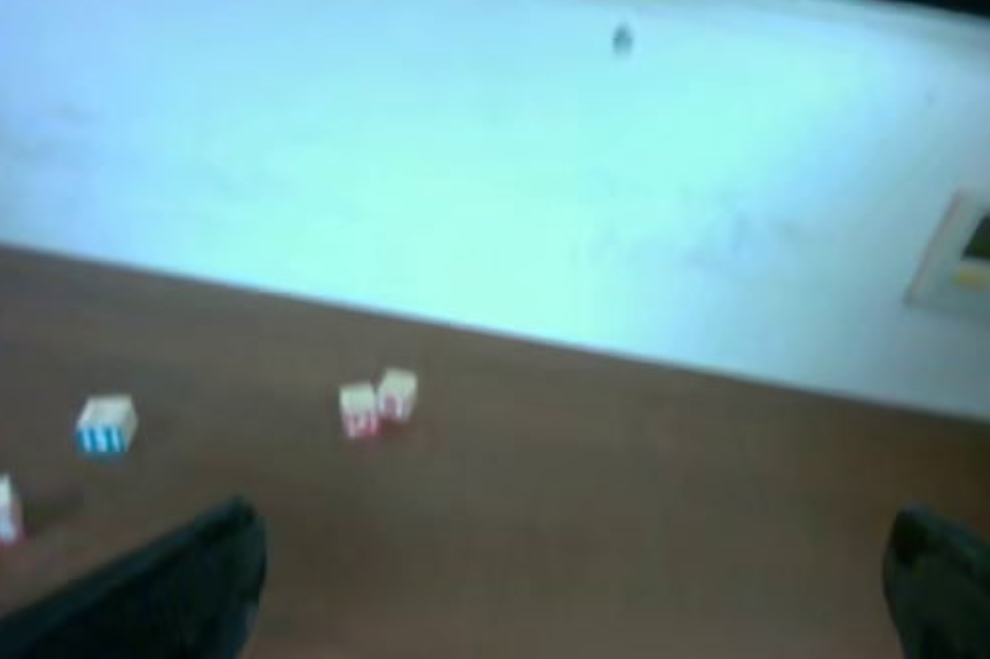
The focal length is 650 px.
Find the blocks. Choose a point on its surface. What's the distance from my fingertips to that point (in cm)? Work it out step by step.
Where the fingertips would meet: at (570, 536), depth ≈ 9.5 cm
Blocks: at (108, 423), depth ≈ 49.9 cm
Forward = object depth - fingertip depth = 49.9 - 9.5 = 40.4 cm
Right of the fingertips ≈ -36.1 cm
Down from the fingertips ≈ 6.2 cm
Distance = √(forward² + right² + down²) = √(40.4² + (-36.1)² + 6.2²) = 54.5 cm
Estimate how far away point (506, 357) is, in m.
0.685
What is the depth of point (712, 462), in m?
0.606
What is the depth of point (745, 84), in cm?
55.8
